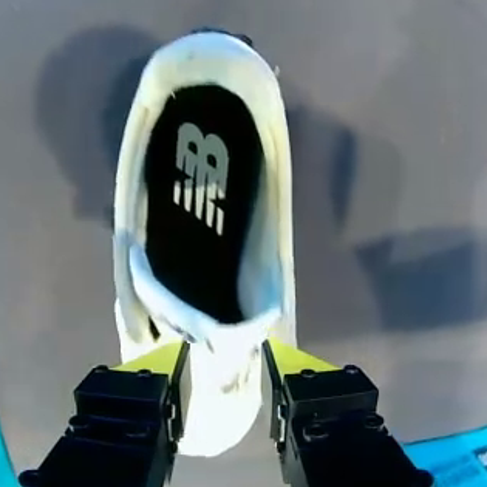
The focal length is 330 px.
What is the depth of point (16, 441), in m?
0.268
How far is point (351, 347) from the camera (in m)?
0.258
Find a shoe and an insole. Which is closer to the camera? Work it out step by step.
Shoe: at (204, 275), depth ≈ 19.2 cm
Insole: at (204, 146), depth ≈ 17.2 cm
Depths: 17.2 < 19.2
Answer: insole
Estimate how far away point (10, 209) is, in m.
0.211
